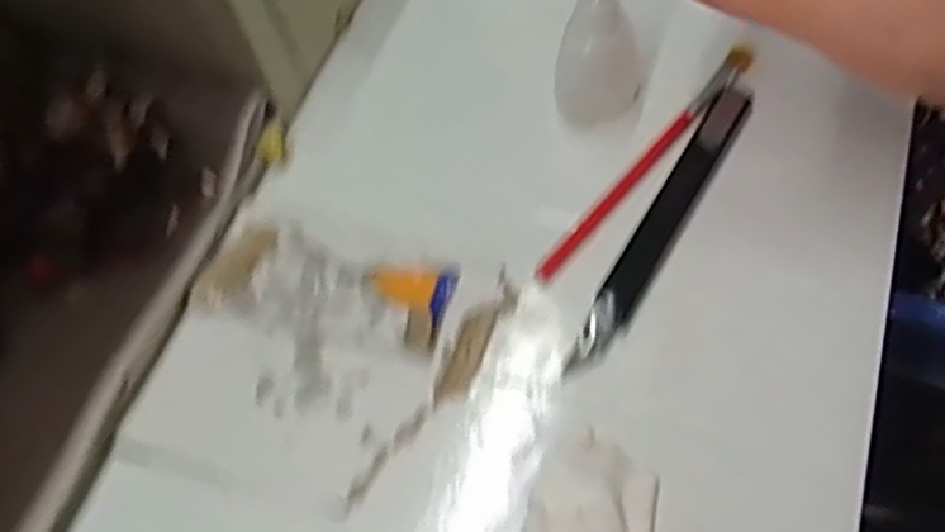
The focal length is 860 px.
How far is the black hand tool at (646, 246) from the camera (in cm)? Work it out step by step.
Opposite edges: (740, 85), (574, 373)
Real span across the line of sight ≈ 13.3 cm
Span in the image = √((740 − 574)² + (373 − 85)²) = 332 px
Depth = focal length × real span / span in the image = 860 × 13.3 / 332 = 34.5 cm
